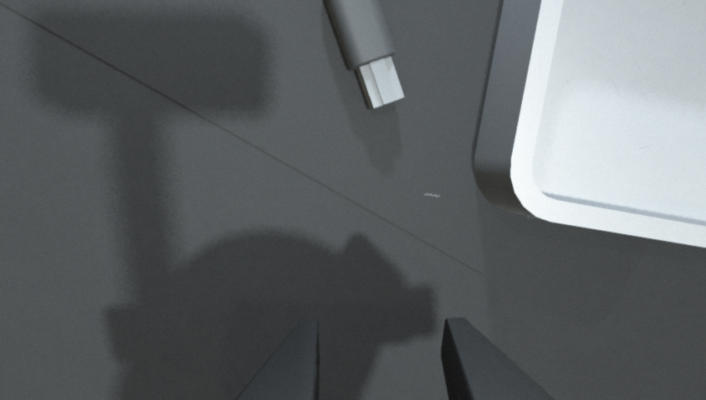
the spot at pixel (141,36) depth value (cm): 18
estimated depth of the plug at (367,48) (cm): 18
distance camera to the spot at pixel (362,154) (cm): 20
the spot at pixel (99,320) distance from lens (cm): 19
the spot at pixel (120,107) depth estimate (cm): 18
